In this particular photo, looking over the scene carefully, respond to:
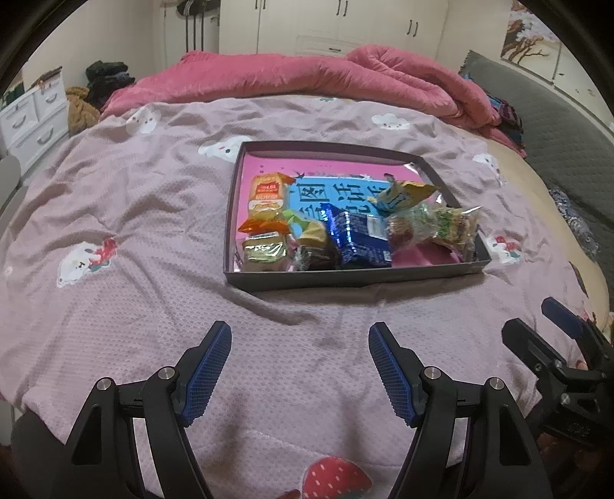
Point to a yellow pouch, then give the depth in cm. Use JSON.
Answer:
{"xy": [403, 194], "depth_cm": 21.8}

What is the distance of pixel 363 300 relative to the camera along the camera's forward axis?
21.4cm

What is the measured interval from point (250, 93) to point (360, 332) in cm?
66.4

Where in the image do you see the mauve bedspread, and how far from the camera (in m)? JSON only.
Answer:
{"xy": [115, 230], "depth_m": 0.226}

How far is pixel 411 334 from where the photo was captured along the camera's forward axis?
0.20m

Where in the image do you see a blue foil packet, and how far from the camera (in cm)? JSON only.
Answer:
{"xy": [359, 238], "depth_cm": 20.3}

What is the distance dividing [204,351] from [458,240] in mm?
250

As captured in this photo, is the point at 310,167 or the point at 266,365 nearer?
the point at 266,365

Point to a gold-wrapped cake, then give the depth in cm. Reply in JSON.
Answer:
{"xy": [265, 250], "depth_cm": 20.2}

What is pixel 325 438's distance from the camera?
0.460 ft

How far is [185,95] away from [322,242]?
59.2cm

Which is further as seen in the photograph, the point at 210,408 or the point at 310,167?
the point at 310,167

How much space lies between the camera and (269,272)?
7.15 inches

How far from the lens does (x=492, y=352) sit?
0.18 meters

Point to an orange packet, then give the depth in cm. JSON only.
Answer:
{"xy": [267, 192], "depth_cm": 24.5}

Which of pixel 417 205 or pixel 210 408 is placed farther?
pixel 417 205

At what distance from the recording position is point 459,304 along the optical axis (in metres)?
0.22

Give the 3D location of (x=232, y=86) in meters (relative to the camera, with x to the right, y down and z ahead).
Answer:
(-0.191, -0.483, 0.499)

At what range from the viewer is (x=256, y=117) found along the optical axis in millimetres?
393

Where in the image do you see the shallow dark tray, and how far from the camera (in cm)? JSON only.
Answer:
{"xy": [353, 278], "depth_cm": 20.3}

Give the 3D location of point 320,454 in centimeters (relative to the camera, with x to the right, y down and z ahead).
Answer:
(1.3, 14.2, 13.3)

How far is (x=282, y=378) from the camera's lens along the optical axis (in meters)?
0.17

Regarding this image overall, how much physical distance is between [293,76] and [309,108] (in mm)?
250
